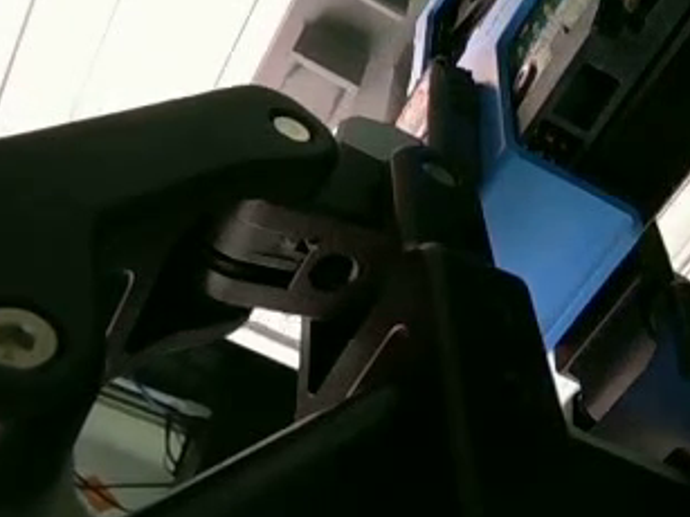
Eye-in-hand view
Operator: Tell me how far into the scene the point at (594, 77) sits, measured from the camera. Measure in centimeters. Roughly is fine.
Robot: 13 centimeters.
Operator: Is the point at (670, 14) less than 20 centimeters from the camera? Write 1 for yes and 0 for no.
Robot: 1
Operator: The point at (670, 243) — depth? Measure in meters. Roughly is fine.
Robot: 0.52 meters.
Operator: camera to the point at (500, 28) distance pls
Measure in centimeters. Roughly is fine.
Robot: 16 centimeters.
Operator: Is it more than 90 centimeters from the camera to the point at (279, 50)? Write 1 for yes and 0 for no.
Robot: 0
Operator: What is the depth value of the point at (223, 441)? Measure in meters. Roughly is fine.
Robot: 1.36 meters.
